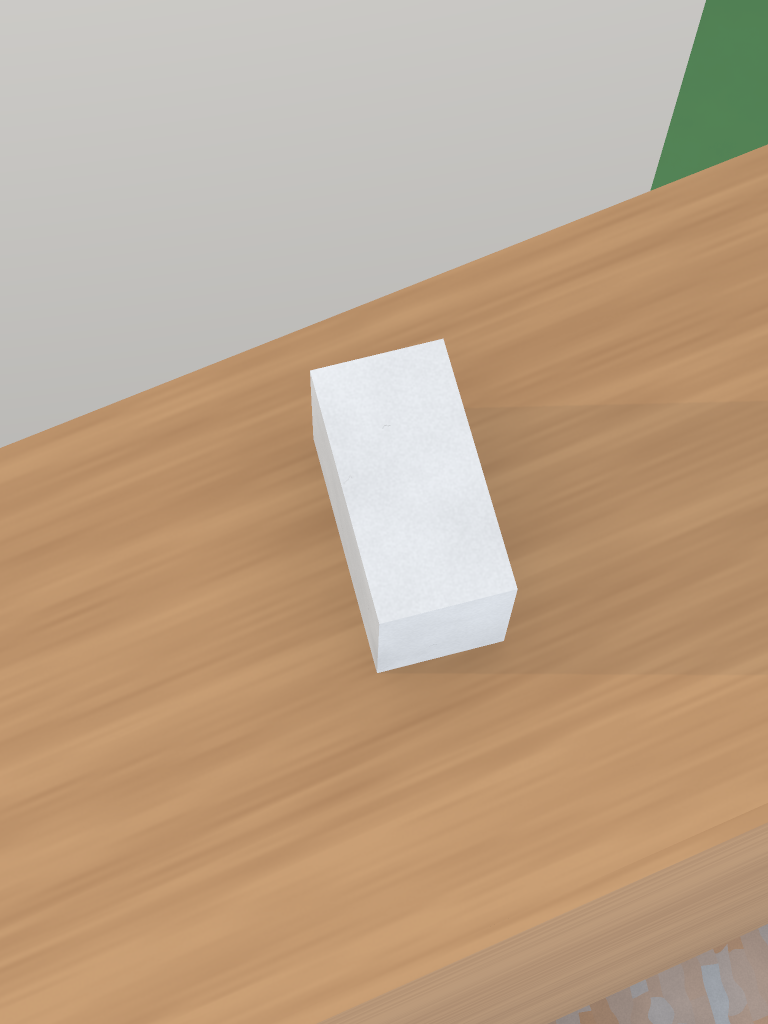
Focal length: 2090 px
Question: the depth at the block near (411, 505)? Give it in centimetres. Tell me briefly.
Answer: 45.4 centimetres or so.

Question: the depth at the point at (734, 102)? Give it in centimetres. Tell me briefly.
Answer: 206.7 centimetres or so.

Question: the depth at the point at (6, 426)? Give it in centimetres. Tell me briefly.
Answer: 182.2 centimetres or so.

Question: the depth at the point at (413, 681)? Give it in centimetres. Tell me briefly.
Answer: 48.6 centimetres or so.

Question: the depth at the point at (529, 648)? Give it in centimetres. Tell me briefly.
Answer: 48.9 centimetres or so.

